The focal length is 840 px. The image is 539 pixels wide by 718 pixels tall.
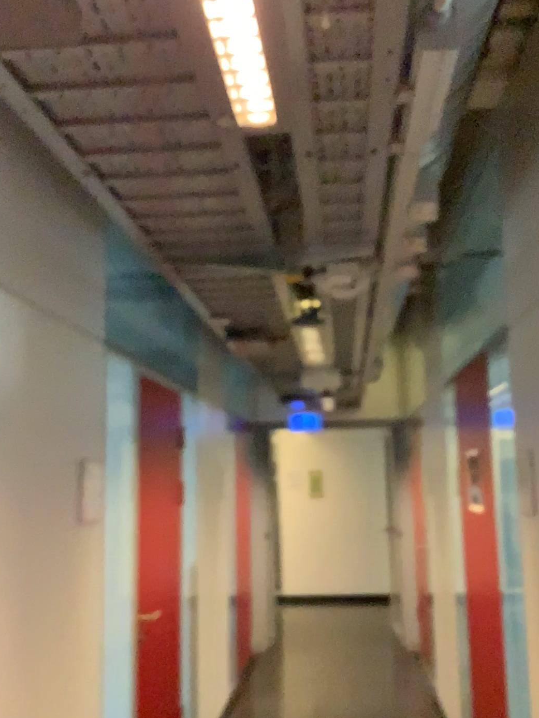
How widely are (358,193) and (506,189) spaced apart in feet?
3.62

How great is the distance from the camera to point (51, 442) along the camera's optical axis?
258cm

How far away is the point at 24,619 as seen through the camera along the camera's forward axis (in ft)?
7.57

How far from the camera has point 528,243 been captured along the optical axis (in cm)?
263

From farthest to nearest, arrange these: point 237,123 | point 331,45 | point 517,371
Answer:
point 517,371
point 237,123
point 331,45

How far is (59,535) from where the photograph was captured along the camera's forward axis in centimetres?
262

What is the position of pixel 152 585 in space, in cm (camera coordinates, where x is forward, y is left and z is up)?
(380, 52, -102)

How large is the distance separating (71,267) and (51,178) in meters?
0.31

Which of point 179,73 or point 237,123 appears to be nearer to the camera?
point 179,73

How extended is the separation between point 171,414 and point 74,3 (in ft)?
10.8

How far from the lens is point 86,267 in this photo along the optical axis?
2.95 metres

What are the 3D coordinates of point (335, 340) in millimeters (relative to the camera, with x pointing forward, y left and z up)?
(4077, -319, 88)

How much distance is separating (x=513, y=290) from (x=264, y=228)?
101 centimetres

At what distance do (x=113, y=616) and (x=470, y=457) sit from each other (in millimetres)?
1783

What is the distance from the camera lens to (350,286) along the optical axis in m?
3.04

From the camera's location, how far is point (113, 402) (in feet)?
10.9

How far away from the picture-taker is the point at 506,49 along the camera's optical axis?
2.78 m

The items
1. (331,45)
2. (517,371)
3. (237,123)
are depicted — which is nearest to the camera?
(331,45)

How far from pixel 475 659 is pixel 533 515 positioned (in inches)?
56.1

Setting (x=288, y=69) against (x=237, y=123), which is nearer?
(x=288, y=69)

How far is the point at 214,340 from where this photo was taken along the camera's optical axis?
4.12 m

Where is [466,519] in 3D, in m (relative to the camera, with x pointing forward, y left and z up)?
(3.96, -0.94, -0.76)

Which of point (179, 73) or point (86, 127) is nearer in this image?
point (179, 73)
